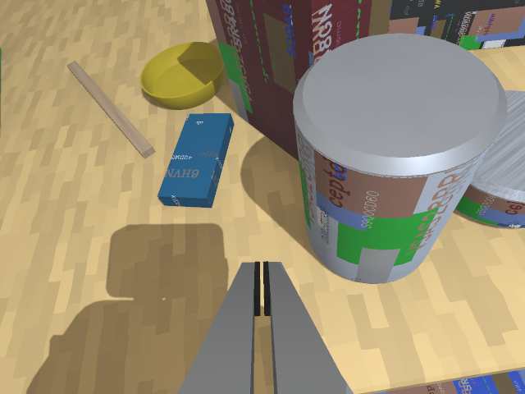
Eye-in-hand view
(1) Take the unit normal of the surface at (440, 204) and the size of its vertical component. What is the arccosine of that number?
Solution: 90°
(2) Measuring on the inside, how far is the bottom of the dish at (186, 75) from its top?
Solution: 15 mm
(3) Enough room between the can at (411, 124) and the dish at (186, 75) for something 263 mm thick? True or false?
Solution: false
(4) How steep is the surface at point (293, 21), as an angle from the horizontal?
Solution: 90°
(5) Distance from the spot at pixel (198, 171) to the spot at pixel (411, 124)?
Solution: 162 mm
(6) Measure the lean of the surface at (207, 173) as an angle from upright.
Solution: 89°
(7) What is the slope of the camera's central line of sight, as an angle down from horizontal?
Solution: 55°
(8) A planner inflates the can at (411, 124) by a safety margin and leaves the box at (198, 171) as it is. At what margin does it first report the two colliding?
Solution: 68 mm
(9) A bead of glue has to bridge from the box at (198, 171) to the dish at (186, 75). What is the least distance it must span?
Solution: 18 mm
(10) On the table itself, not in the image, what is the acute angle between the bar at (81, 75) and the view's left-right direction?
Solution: 51°
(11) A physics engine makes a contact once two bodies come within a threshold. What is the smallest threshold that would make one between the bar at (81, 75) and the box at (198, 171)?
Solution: 25 mm
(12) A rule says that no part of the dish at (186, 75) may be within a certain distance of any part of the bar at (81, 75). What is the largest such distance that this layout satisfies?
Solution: 27 mm
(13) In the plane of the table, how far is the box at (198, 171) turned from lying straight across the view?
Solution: 81°
